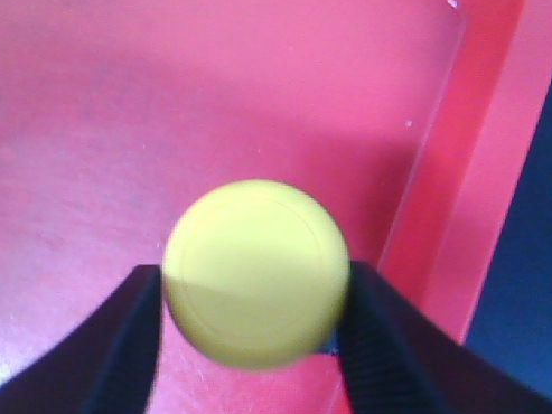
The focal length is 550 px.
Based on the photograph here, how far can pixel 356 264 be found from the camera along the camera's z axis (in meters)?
0.121

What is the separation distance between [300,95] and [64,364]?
0.474 feet

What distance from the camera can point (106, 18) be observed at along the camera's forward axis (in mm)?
212

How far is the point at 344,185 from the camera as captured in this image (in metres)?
0.198

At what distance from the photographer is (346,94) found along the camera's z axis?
0.202 meters

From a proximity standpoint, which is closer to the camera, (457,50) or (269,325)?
(269,325)

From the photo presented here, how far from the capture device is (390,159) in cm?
19.8

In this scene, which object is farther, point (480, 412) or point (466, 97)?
point (466, 97)

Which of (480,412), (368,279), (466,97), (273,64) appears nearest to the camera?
(480,412)

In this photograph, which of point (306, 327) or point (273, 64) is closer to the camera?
point (306, 327)

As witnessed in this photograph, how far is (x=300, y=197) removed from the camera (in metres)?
0.116

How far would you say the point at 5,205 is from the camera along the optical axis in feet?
0.681

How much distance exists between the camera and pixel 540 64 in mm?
168

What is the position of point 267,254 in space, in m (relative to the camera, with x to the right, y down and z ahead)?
(-0.002, 0.010, 0.113)

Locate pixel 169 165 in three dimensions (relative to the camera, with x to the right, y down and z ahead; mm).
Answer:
(-40, -16, 204)

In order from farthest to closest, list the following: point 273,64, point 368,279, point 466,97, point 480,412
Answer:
point 273,64
point 466,97
point 368,279
point 480,412

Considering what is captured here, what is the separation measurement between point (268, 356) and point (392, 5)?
14.5 centimetres

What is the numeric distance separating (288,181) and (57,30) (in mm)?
110

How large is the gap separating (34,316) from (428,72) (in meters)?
0.168

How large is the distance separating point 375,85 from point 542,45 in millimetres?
55

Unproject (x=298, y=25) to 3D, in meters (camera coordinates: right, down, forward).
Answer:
(0.008, -0.069, 0.205)

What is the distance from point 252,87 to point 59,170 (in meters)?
0.079

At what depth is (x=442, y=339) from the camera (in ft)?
0.296
